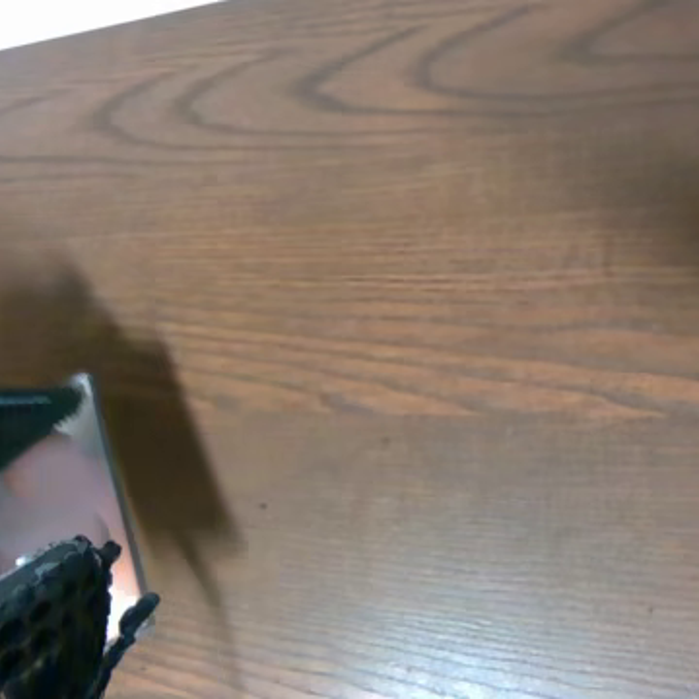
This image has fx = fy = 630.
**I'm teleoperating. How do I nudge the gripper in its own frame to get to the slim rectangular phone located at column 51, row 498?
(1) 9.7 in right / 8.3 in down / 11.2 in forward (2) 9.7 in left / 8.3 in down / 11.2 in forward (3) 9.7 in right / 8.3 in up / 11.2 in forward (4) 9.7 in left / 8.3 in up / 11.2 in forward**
(2) 9.7 in left / 8.3 in down / 11.2 in forward

